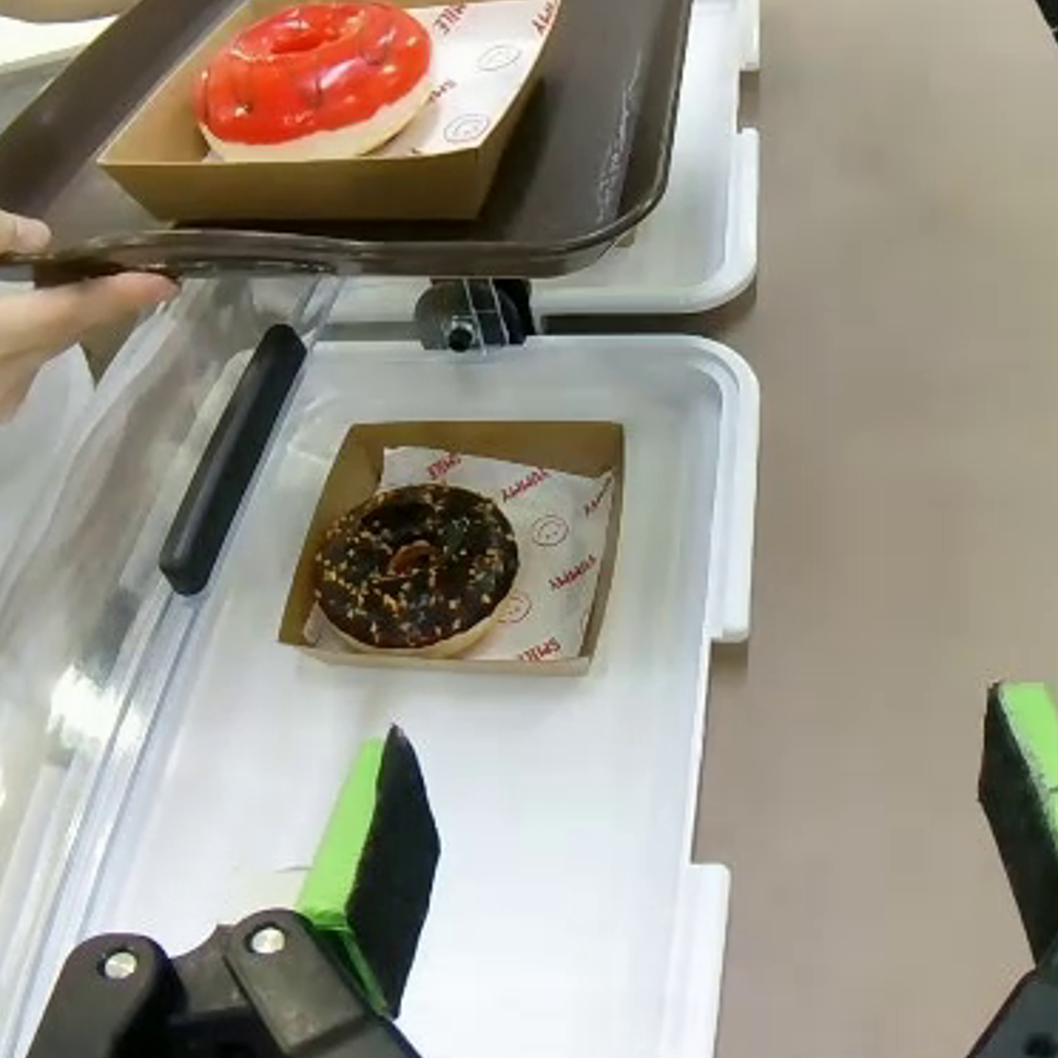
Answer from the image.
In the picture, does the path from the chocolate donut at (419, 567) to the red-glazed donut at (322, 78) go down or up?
up
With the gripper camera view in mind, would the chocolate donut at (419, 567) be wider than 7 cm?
yes
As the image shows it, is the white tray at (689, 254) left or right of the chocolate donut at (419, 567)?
right
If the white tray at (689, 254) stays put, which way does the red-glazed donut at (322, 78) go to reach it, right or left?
right
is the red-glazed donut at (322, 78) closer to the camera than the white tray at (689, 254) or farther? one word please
closer
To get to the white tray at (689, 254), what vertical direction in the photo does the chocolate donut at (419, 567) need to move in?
up
